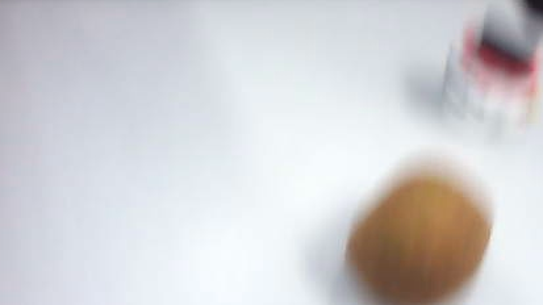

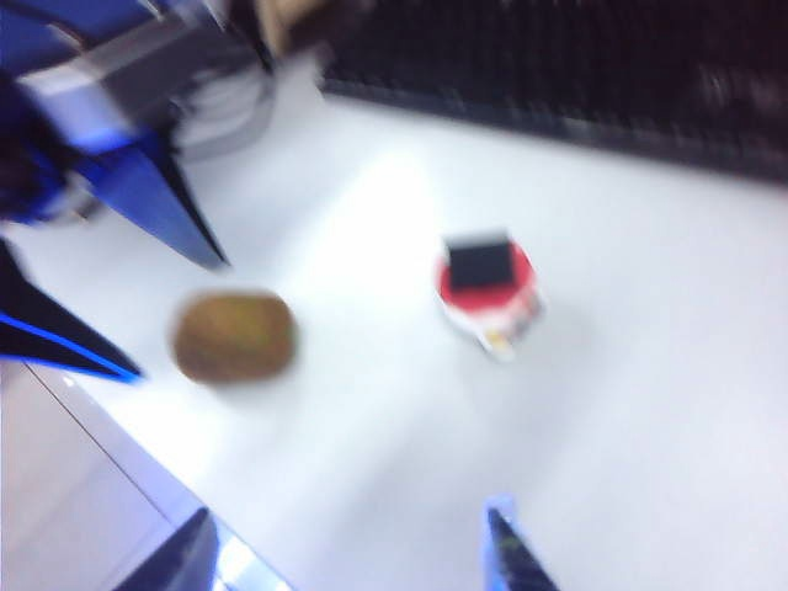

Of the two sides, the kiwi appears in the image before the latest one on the right.
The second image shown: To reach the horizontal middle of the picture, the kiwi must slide right.
